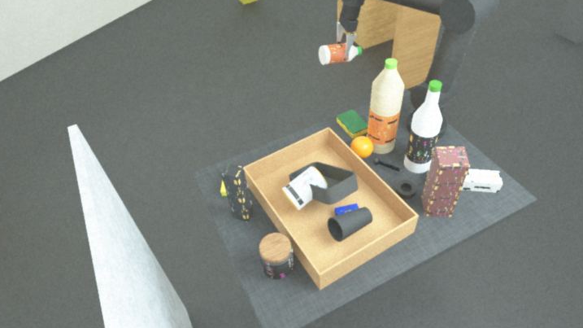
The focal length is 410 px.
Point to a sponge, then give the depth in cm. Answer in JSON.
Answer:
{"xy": [352, 124], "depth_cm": 136.3}

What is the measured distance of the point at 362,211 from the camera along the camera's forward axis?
108.0 centimetres

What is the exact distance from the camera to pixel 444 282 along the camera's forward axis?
1.842 metres

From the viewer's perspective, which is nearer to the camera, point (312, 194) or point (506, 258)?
point (312, 194)

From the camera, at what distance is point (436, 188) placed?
104.3cm

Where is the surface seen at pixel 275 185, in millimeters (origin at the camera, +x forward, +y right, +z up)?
(1237, -48, -63)

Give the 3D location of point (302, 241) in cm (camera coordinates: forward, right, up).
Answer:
(110.2, 2.8, -20.5)

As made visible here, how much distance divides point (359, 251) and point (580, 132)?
2.113m

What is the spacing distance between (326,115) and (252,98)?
0.535 meters

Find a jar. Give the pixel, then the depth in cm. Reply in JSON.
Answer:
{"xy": [276, 255], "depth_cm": 97.4}

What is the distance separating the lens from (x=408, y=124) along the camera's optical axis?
133.7cm

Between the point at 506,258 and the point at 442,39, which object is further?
the point at 506,258

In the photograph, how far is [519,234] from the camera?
6.492ft

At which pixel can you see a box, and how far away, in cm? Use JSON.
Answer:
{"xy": [445, 181], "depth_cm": 102.0}

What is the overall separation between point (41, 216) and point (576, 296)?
2614 mm

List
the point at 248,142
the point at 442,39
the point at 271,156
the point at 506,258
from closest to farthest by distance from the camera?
1. the point at 442,39
2. the point at 271,156
3. the point at 506,258
4. the point at 248,142

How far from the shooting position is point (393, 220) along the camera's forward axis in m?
1.129

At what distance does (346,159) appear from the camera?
1.264m

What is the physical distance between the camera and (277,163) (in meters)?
1.259

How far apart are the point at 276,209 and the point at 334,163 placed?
0.244 meters
